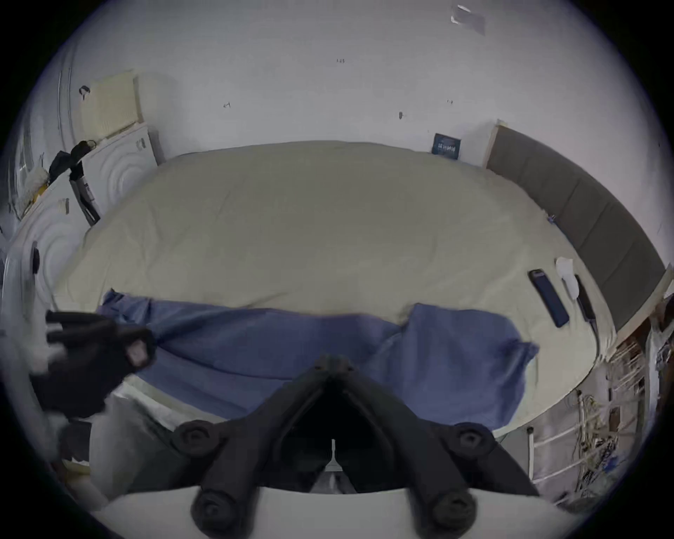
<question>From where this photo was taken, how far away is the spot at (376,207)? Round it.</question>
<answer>approximately 42cm</answer>
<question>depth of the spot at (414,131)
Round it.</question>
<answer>approximately 89cm</answer>
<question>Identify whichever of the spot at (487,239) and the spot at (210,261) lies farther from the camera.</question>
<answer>the spot at (487,239)</answer>
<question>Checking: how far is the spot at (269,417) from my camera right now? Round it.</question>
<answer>approximately 5cm</answer>
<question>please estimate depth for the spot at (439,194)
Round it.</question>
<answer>approximately 50cm</answer>
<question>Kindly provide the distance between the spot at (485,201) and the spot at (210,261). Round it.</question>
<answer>approximately 75cm</answer>
